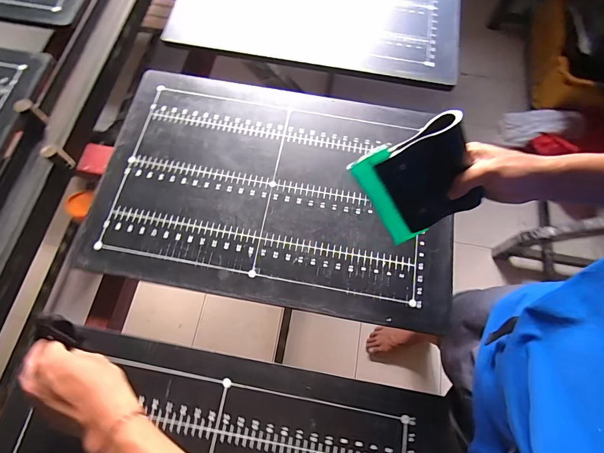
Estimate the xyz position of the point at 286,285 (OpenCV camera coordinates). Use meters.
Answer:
(-0.025, 0.091, 0.545)

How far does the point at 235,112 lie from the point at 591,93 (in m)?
1.635

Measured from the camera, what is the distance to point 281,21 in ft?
4.107

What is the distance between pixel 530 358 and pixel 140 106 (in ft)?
2.369

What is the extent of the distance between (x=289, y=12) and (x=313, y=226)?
959 mm

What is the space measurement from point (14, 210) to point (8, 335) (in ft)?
3.407

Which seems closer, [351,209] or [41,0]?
[351,209]

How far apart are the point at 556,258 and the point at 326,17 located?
4.276ft

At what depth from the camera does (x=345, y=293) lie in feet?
1.800

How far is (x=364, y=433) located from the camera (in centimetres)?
48.3

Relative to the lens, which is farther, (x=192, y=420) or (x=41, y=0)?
(x=41, y=0)

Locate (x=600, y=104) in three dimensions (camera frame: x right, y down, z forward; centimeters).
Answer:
(126.8, -51.8, 153.8)

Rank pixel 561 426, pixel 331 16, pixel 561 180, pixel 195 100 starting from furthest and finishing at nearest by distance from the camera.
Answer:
pixel 331 16
pixel 195 100
pixel 561 180
pixel 561 426

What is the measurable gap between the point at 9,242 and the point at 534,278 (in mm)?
1752

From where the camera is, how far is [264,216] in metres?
0.589

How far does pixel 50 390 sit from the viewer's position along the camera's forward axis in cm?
33.4

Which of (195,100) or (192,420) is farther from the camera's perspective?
(195,100)

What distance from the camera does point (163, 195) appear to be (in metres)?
0.597

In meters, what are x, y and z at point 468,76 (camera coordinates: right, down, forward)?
(0.906, -0.817, 1.954)

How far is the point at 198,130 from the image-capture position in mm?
644

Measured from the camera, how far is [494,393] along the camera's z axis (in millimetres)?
503

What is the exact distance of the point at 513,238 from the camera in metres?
1.372

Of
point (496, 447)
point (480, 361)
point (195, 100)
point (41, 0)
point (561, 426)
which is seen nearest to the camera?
point (561, 426)
